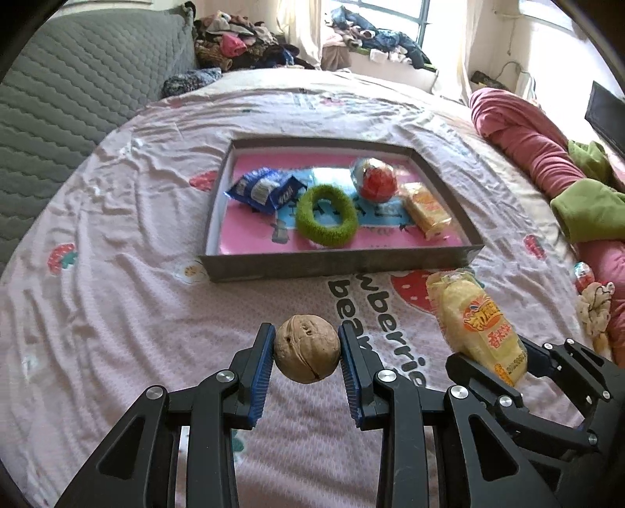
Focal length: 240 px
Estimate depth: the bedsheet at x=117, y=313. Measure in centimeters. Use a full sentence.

Relative to the camera, the bedsheet at x=117, y=313 sits at a depth of 17.1 cm.

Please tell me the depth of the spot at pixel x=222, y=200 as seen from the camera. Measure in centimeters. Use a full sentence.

Looking through the camera, the spot at pixel x=222, y=200 is about 25.9 cm away.

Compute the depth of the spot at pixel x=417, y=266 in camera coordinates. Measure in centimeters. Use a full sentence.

The image puts the spot at pixel x=417, y=266 at a depth of 23.4 cm.

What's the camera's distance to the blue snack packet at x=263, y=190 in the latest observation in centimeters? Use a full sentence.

Judging by eye, the blue snack packet at x=263, y=190 in the latest observation is 25.2 cm from the camera.

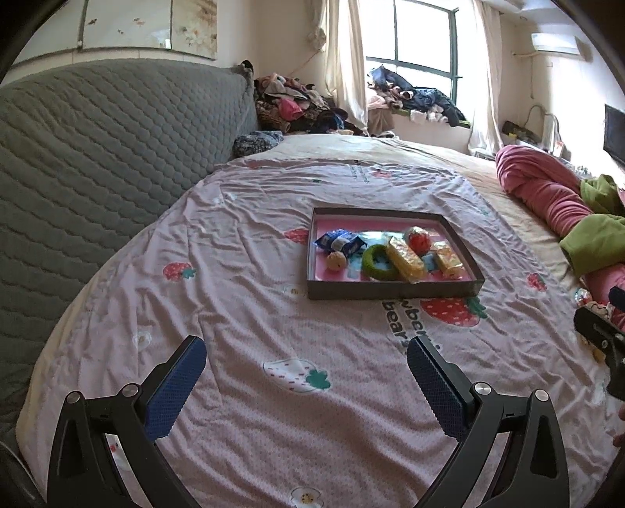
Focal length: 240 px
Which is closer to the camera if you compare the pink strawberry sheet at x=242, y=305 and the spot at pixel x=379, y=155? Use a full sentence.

In the depth comparison of the pink strawberry sheet at x=242, y=305 and the spot at pixel x=379, y=155, the closer one is the pink strawberry sheet at x=242, y=305.

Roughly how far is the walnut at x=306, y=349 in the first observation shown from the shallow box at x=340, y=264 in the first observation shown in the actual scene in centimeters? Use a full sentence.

The real-world distance between the walnut at x=306, y=349 in the first observation shown and the shallow box at x=340, y=264 in the first observation shown is approximately 12.4 cm.

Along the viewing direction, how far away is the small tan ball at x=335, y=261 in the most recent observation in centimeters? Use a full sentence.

In camera coordinates, the small tan ball at x=335, y=261 in the most recent observation has a depth of 38.4 cm.

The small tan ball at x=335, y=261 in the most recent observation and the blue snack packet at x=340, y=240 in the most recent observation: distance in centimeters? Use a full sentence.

The Euclidean distance from the small tan ball at x=335, y=261 in the most recent observation to the blue snack packet at x=340, y=240 in the most recent observation measures 5.3 cm.

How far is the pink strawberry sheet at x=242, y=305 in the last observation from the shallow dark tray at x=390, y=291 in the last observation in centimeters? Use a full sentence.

The pink strawberry sheet at x=242, y=305 in the last observation and the shallow dark tray at x=390, y=291 in the last observation are 22.0 cm apart.

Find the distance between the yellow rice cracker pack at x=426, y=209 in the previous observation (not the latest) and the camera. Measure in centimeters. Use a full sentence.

Looking through the camera, the yellow rice cracker pack at x=426, y=209 in the previous observation (not the latest) is about 25.4 cm away.

